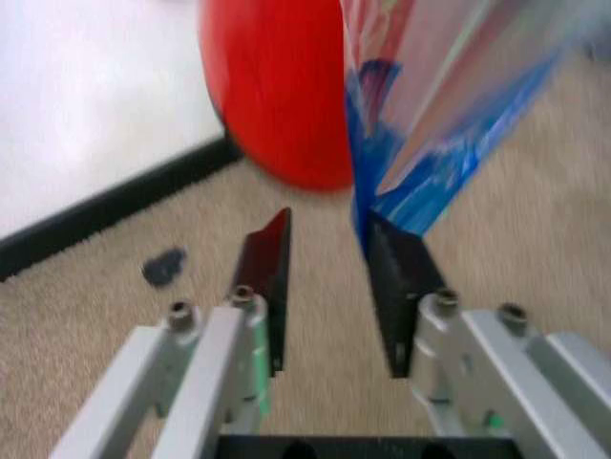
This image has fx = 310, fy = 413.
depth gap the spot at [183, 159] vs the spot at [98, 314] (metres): 0.073
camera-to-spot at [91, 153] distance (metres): 0.420
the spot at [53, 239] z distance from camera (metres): 0.448
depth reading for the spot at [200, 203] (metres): 0.510
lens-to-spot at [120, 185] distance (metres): 0.464
